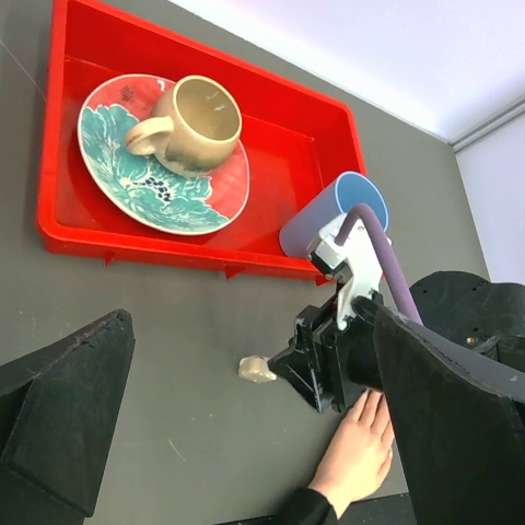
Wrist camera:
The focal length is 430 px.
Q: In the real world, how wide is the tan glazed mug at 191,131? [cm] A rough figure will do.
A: 9 cm
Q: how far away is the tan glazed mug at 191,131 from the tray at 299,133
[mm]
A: 299 mm
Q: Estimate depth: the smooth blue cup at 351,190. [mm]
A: 545 mm
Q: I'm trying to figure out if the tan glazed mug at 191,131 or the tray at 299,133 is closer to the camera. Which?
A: the tan glazed mug
